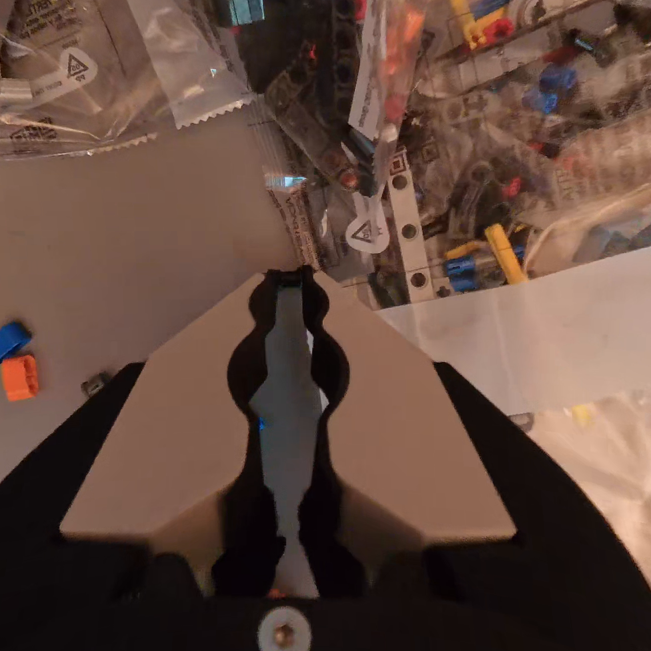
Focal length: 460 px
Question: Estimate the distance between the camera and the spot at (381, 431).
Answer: 0.081 m.

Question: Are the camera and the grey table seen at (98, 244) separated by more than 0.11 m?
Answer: Yes.

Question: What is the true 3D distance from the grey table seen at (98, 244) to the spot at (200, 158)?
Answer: 0.048 m.

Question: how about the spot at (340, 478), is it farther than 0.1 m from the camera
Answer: No.

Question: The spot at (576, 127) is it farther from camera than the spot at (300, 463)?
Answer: No.

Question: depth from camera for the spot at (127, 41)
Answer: 0.153 m.

